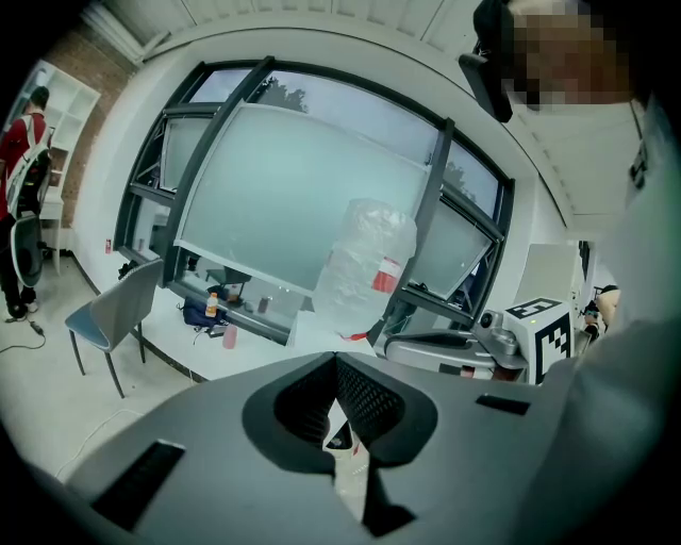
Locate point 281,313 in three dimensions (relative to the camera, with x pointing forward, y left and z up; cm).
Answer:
(121.1, 44.6, -32.5)

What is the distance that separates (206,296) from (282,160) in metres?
1.185

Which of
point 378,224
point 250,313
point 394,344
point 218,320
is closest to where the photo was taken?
point 394,344

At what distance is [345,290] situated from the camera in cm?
45.6

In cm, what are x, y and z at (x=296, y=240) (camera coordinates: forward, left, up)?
(104.5, 27.8, 21.7)

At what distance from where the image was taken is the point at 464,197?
98.0 cm

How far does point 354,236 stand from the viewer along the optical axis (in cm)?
45.6

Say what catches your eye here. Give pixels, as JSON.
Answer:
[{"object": "grey chair", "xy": [111, 314]}]

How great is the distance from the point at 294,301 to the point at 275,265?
321 millimetres

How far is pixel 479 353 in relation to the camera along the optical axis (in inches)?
4.38

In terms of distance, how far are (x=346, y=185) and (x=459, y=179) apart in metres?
0.969

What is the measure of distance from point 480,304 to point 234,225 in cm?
215.9

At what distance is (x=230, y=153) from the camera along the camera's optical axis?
90.0 centimetres

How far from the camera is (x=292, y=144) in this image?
935mm

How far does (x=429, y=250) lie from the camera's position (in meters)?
1.255

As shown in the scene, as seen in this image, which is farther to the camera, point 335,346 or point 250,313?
point 250,313

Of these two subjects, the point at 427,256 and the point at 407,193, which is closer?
the point at 407,193

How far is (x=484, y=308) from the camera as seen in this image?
1.185 meters
